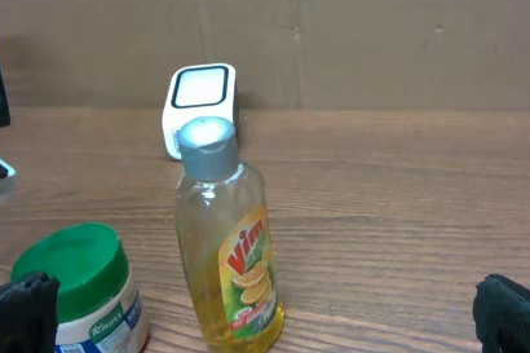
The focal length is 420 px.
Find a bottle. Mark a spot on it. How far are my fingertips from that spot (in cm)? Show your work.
Where the fingertips would meet: pixel (274, 294), depth ≈ 9.5 cm
Bottle: pixel (225, 247), depth ≈ 22.8 cm
Ahead = object depth - fingertip depth = 22.8 - 9.5 = 13.3 cm
Right of the fingertips ≈ -2.7 cm
Down from the fingertips ≈ 2.3 cm
Distance = √(ahead² + right² + down²) = √(13.3² + (-2.7)² + 2.3²) = 13.8 cm
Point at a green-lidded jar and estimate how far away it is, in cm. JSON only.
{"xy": [79, 256], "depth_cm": 25.4}
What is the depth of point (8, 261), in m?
0.394
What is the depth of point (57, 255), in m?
0.254
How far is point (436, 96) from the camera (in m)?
0.583
